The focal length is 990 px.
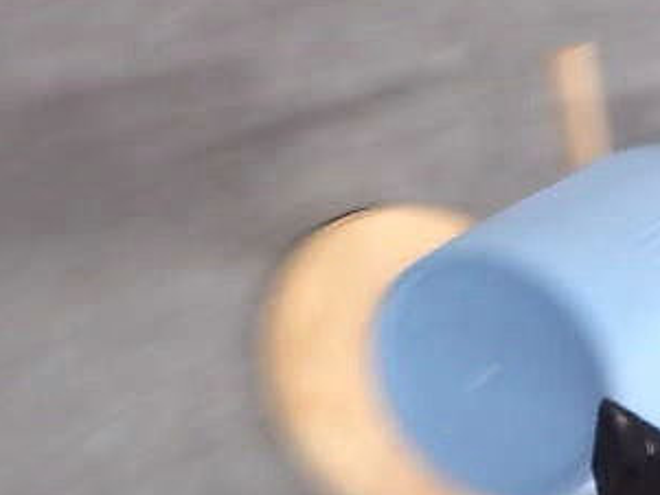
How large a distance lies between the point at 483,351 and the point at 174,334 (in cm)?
25.8

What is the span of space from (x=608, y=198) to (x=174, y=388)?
0.250 meters

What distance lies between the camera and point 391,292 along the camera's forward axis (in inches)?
8.30

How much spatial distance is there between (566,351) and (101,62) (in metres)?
0.323

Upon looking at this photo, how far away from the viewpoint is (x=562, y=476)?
0.655ft

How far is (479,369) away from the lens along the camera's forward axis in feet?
0.670

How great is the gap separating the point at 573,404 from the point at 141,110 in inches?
12.27

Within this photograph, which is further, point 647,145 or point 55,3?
point 647,145

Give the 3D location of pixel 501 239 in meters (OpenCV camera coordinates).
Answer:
(0.034, -0.002, 0.204)

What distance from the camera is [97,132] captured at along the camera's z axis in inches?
17.69

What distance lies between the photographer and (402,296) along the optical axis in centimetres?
20.8

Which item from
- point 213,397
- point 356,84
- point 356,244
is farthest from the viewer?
point 356,84

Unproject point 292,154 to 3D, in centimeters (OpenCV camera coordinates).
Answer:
(-1.8, -4.6, 48.7)

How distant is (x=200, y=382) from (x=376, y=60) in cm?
19.5

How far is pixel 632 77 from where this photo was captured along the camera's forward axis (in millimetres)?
587

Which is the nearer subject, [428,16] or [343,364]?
[343,364]

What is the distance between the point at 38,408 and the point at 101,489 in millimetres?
43

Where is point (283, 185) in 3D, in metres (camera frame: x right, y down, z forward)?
(-0.022, -0.030, 0.481)

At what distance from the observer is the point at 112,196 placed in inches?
17.51

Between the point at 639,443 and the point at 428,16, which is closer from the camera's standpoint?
the point at 639,443

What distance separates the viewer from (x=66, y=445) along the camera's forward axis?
41.0 centimetres

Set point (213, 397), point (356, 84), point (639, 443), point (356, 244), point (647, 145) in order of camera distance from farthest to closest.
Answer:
point (647, 145)
point (356, 84)
point (356, 244)
point (213, 397)
point (639, 443)

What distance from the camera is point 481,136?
0.535 m
